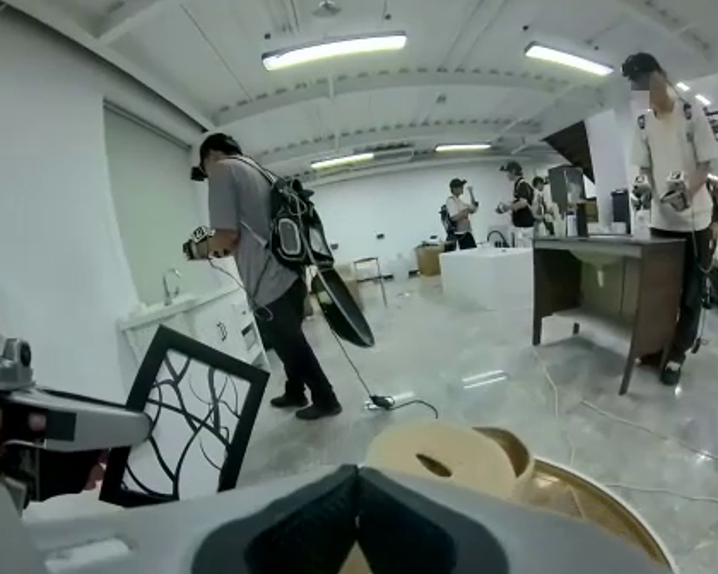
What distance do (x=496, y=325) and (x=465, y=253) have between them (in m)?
1.33

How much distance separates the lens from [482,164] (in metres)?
5.24

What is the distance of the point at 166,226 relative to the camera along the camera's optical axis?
7.112ft

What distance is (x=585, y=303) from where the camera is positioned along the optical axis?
157.8 cm

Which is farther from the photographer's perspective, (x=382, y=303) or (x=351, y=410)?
(x=382, y=303)

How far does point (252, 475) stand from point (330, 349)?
5.006 ft

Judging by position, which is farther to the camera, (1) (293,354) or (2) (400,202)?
(2) (400,202)

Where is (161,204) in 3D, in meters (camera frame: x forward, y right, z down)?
(2.137, -1.871, -0.870)

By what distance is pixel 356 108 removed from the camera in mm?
3633

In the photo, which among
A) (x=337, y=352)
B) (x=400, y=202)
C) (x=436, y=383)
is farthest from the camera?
(x=400, y=202)

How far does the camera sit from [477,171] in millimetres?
5280

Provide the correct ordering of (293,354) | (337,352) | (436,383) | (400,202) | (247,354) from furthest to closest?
(400,202) > (337,352) > (247,354) > (436,383) > (293,354)

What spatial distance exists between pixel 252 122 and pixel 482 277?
3.63 m

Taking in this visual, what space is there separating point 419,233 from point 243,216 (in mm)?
4835

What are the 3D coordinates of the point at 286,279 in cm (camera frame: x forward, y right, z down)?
(113.2, -32.1, -3.9)

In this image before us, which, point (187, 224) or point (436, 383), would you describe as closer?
point (436, 383)

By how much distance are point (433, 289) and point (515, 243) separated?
5.057ft

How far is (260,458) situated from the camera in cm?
104.7

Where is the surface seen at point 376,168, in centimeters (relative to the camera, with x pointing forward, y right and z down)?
(531.2, 37.2, -248.4)

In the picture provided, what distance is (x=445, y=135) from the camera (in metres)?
4.59

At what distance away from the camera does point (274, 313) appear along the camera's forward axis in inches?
45.33

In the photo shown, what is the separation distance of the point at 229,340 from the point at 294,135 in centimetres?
376.2

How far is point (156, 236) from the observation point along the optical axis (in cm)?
198.7
